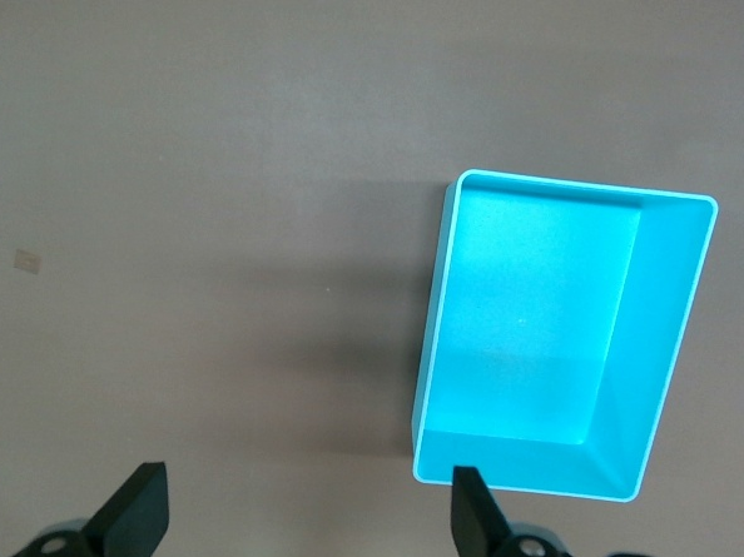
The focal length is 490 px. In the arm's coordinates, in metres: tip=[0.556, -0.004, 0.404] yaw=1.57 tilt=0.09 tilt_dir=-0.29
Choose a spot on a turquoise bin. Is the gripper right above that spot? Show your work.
Turquoise bin: at (437, 313)
Spot straight below the gripper: (341, 284)
Error right in the picture ≈ 0.095 m
Error up in the picture ≈ -0.015 m
Picture right, in the arm's axes = (cos(yaw), sin(yaw)) = (cos(1.57), sin(1.57)) = (0.001, 1.000)
Picture up, in the arm's axes = (-sin(yaw), cos(yaw)) = (-1.000, 0.001)
Move = error right × picture right + error up × picture up = 0.095 × (0.001, 1.000) + (-0.015) × (-1.000, 0.001) = (0.015, 0.095) m
Goal = tip + move = (0.556, -0.004) + (0.015, 0.095) = (0.571, 0.091) m
Distance to move = √(0.015² + 0.095²) = 0.096 m
Lined up (within 0.02 m)? 0.096 ≥ 0.02, so no
